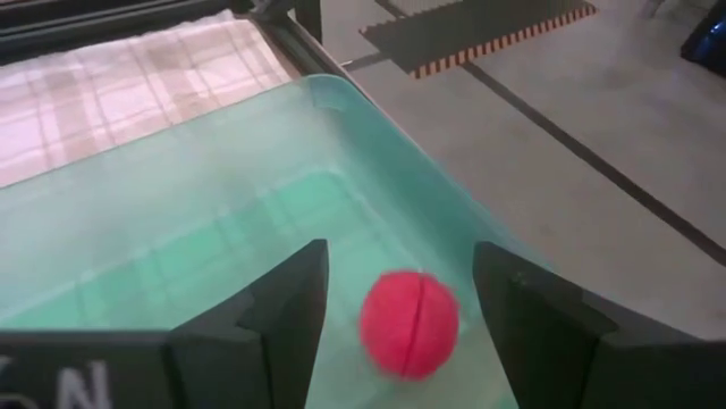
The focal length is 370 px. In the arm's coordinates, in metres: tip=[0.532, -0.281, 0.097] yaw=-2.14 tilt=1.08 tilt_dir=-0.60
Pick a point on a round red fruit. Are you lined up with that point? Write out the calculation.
Round red fruit: pixel (411, 324)
Going straight down, the gripper lands at: (378, 342)
Offset right in the image ≈ 0.013 m
Offset up in the image ≈ 0.004 m
Image right, in the arm's axes = (cos(yaw), sin(yaw)) = (cos(-2.14), sin(-2.14)) = (-0.539, -0.842)
Image up, in the arm's axes = (-sin(yaw), cos(yaw)) = (0.842, -0.539)
Move = offset right × image right + offset up × image up = 0.013 × (-0.539, -0.842) + 0.004 × (0.842, -0.539) = (-0.004, -0.013) m
New position = tip + move = (0.532, -0.281) + (-0.004, -0.013) = (0.528, -0.294) m
Length of the move = √((-0.004)² + (-0.013)²) = 0.014 m
Lined up (within 0.02 m)? 0.014 < 0.02, so yes
